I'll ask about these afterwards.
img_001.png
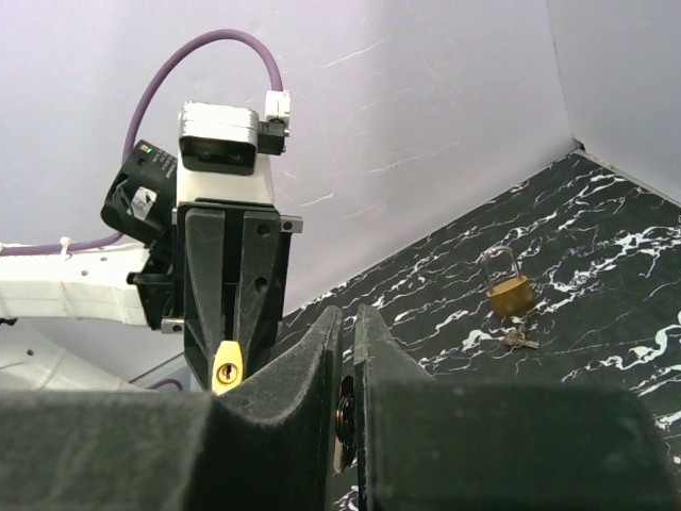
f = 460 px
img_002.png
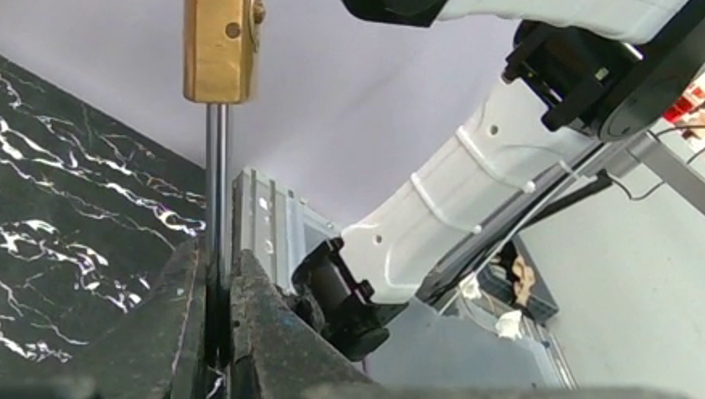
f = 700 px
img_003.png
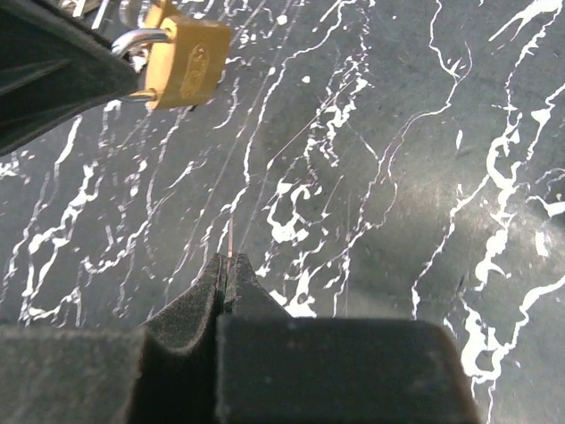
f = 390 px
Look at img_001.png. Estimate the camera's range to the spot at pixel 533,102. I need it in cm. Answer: 79.4
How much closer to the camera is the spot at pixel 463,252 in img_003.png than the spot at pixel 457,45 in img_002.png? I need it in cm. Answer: 58.0
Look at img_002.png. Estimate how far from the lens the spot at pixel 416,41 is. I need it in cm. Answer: 79.1
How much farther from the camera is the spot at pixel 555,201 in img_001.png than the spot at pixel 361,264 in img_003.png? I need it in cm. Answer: 49.1
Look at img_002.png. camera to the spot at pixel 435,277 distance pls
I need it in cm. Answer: 95.0
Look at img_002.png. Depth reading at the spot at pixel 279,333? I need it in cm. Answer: 9.7
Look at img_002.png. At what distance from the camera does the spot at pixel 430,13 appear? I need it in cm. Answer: 29.9
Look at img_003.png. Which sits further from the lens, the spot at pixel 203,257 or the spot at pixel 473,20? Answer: spot at pixel 203,257
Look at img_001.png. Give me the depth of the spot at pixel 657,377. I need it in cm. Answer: 46.6
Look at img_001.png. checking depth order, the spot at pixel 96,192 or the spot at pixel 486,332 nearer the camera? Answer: spot at pixel 486,332
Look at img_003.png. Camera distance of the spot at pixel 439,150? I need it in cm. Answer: 23.1
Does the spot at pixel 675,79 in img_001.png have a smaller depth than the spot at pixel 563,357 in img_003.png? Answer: no
